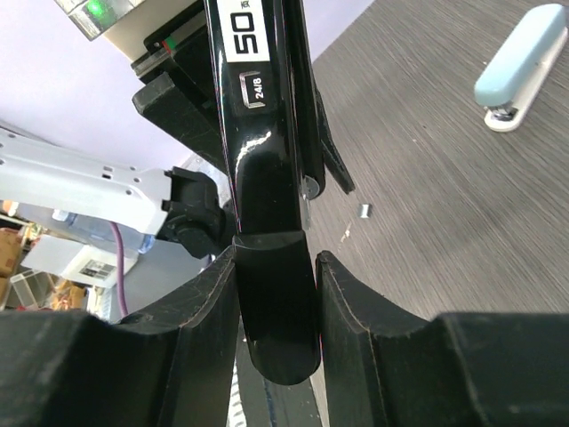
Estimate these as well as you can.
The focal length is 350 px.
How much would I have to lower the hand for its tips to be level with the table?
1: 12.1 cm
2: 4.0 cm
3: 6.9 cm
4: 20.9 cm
4
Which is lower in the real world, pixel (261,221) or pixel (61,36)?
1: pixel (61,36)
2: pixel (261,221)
2
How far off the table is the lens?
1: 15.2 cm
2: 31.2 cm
2
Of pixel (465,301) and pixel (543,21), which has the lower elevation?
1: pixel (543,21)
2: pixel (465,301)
2
